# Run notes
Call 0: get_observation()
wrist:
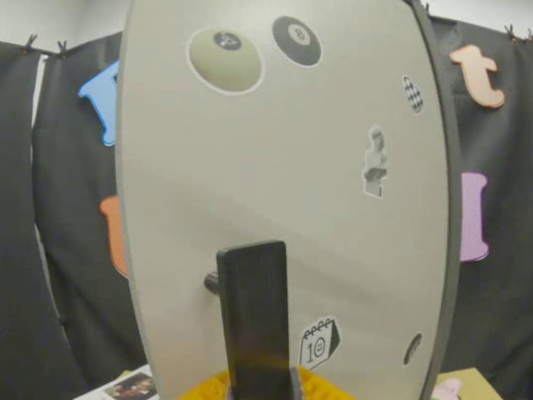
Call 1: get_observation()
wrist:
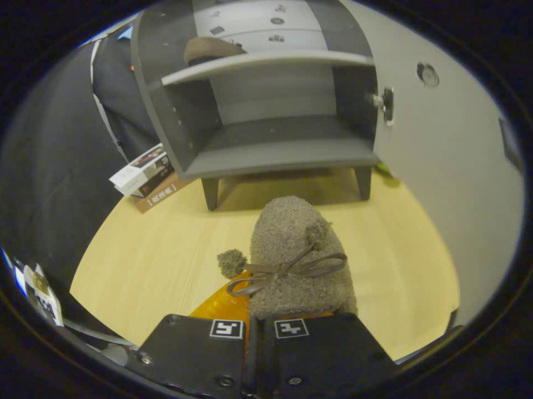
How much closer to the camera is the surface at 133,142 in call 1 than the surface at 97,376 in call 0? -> 0.199 meters
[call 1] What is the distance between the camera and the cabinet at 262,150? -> 0.322 meters
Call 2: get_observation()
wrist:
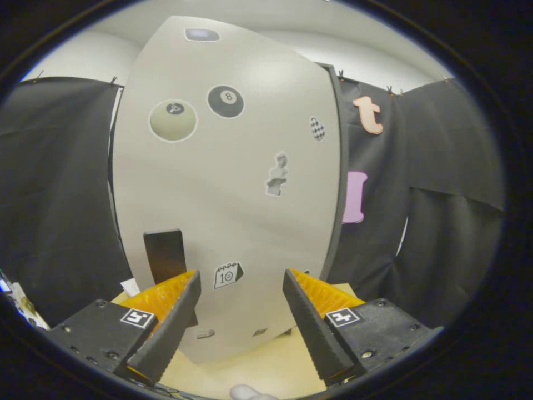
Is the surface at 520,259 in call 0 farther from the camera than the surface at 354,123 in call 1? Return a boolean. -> True
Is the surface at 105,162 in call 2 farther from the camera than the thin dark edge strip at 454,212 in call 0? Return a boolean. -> True
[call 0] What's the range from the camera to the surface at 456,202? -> 0.351 meters
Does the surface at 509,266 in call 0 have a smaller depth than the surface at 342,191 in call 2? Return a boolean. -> False
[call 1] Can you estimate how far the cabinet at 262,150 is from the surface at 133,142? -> 0.803 meters
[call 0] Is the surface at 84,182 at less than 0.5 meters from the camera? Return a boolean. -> False
